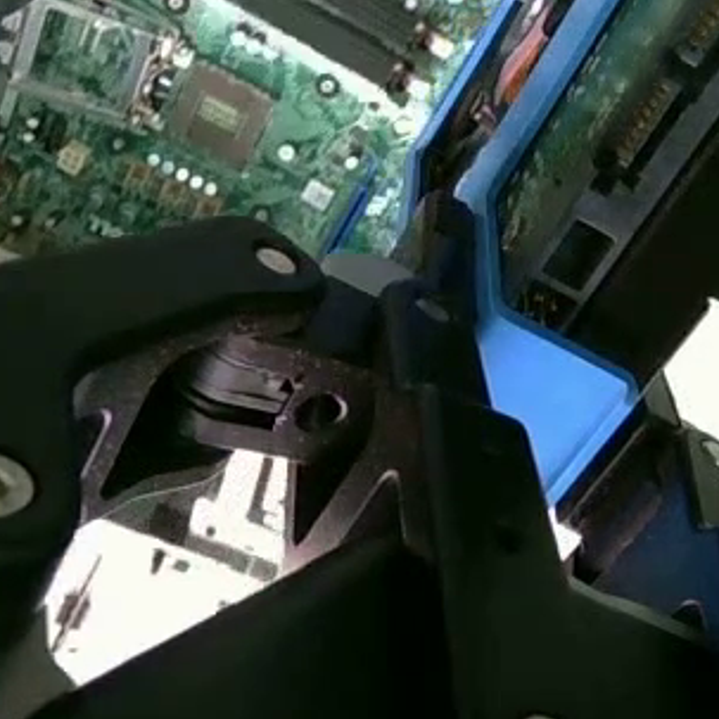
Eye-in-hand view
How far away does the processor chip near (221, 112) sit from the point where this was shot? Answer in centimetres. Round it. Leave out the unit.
44
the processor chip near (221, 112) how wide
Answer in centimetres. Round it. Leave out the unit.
4
